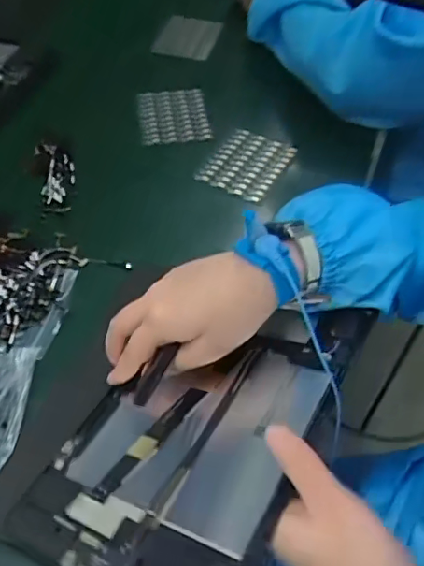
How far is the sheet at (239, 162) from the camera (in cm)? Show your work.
Edge pixels: (194, 177), (296, 149)
Physical size ≈ 11.5 cm
Size in the image = sqrt((296 - 194)^2 + (177 - 149)^2) = 106 px
Focal length ≈ 530 px
Distance from the camera = focal length * physical size / size in the image = 530 * 11.5 / 106 = 57.5 cm
